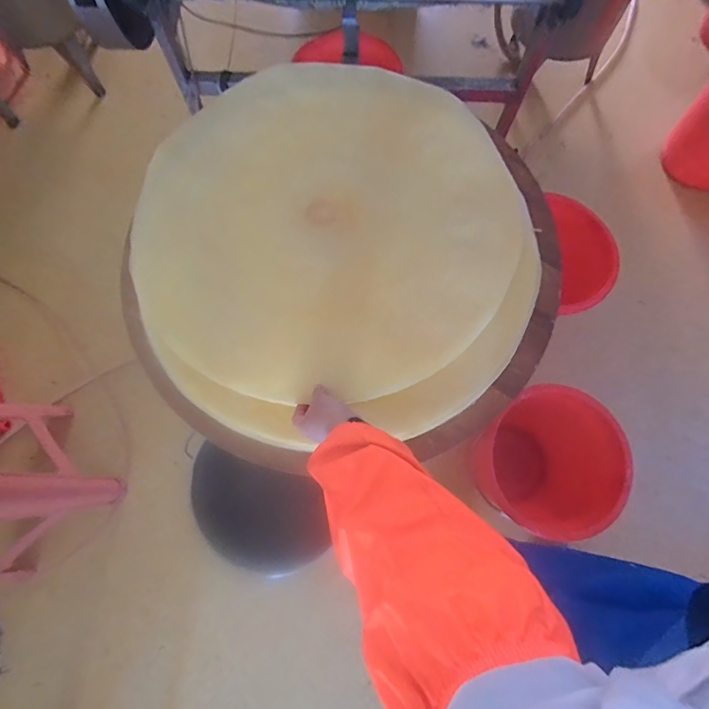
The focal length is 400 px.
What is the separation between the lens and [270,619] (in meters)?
1.13

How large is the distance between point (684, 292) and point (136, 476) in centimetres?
173.4

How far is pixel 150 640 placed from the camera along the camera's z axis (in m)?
1.03

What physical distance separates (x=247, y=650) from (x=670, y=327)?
60.40 inches

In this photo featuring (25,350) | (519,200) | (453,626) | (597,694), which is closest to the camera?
(597,694)

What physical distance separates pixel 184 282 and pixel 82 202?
118.4 cm

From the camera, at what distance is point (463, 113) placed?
2.471 ft

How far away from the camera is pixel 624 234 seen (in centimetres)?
128.0

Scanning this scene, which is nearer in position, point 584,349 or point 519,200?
point 519,200

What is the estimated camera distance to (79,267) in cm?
139.6

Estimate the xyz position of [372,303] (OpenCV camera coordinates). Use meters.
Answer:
(0.029, -0.083, 0.664)

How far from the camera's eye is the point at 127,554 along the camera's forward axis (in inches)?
43.00

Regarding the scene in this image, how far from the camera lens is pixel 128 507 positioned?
1.12 m

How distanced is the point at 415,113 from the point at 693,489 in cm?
121.1

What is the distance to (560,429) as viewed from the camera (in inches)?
36.36

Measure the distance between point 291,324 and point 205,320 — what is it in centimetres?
13.9

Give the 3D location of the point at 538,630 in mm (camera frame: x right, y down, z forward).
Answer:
(97, 146, 214)

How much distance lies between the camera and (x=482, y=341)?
0.64 metres

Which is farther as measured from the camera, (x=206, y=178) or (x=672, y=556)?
(x=672, y=556)

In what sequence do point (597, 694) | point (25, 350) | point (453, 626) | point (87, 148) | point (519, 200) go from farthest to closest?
point (87, 148) > point (25, 350) > point (519, 200) > point (453, 626) > point (597, 694)

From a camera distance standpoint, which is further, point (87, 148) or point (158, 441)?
point (87, 148)

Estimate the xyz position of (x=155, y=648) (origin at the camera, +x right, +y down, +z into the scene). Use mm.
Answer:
(-505, 745, 1025)

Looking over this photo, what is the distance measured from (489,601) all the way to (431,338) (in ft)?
1.50
